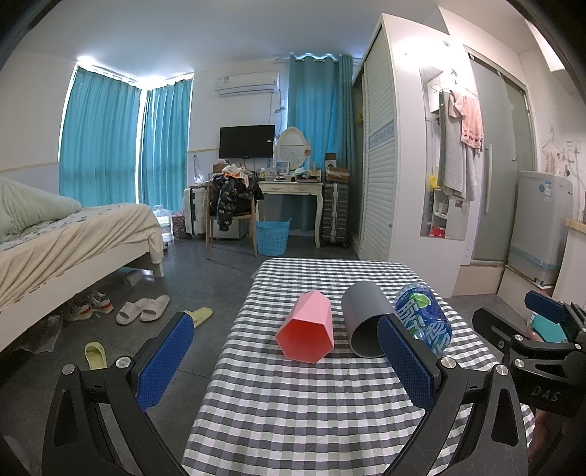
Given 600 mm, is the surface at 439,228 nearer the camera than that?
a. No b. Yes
a. No
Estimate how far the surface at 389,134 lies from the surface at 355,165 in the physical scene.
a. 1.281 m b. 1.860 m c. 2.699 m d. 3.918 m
a. 1.281 m
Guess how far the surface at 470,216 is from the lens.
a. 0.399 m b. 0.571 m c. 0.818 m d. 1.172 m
d. 1.172 m
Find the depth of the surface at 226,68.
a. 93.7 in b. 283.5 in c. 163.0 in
a. 93.7 in
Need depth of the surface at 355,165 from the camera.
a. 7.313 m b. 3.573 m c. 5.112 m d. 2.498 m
d. 2.498 m
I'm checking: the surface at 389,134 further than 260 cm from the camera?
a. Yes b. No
b. No
